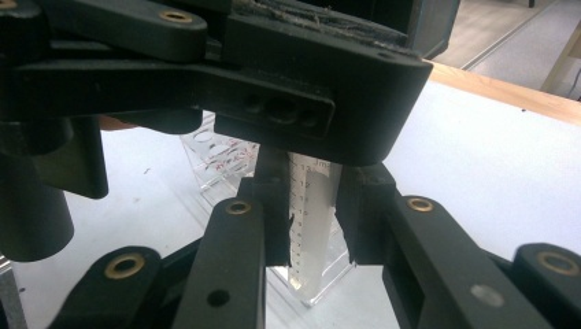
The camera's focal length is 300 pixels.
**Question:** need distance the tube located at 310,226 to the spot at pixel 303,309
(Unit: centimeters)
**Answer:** Around 13.2 cm

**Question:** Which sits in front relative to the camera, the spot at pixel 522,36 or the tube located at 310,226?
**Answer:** The tube located at 310,226

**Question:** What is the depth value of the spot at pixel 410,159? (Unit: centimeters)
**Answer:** Around 30.8 cm

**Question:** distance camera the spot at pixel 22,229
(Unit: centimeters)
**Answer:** Around 11.2 cm

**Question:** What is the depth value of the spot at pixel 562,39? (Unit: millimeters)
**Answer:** Around 2130 mm

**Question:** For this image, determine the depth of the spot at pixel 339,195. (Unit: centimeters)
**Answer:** Around 9.1 cm

